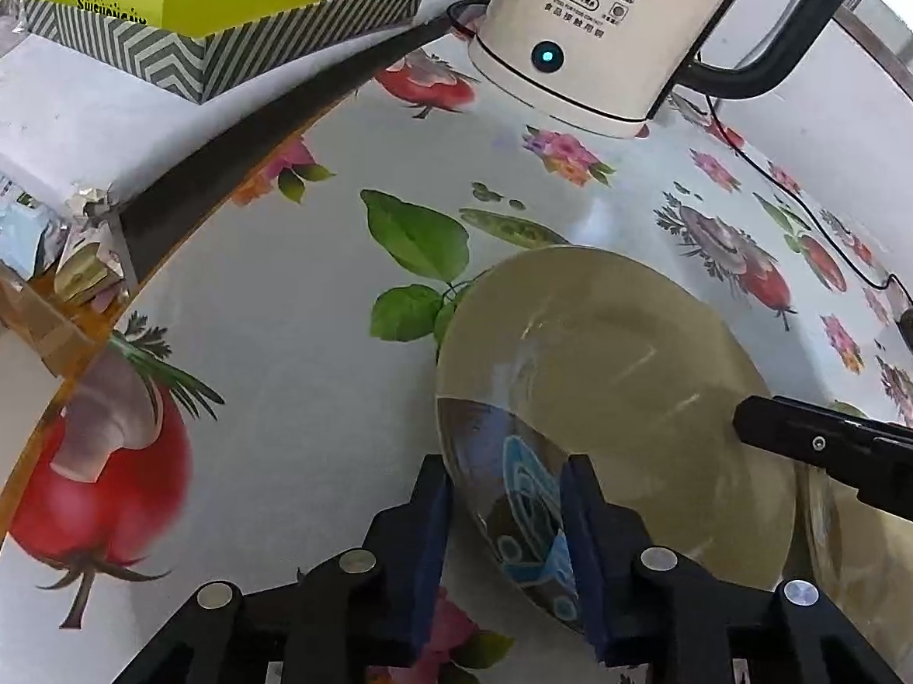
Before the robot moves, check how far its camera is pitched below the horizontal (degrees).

About 53°

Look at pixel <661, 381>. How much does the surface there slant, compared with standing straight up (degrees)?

About 81°

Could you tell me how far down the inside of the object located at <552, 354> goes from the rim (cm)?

About 1.2 centimeters

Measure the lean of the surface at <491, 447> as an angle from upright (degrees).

About 77°

